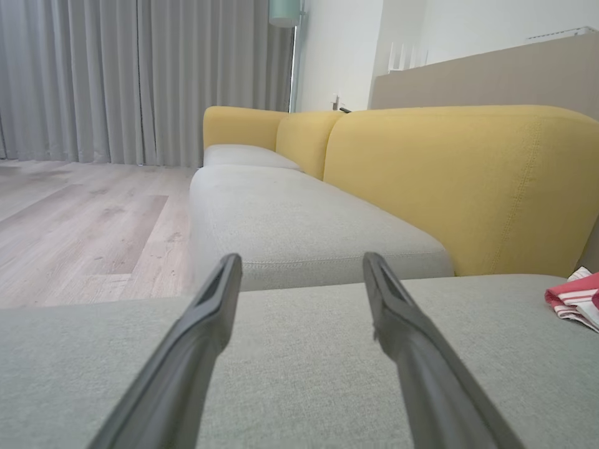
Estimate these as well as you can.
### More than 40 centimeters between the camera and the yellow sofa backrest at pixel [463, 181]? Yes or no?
yes

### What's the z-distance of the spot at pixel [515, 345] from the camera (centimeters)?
29.0 centimeters

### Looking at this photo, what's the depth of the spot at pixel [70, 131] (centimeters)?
300.1 centimeters

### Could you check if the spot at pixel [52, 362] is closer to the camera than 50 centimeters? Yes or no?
yes

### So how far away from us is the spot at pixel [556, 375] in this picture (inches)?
9.9 inches

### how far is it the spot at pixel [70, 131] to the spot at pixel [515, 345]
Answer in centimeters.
383.0 centimeters

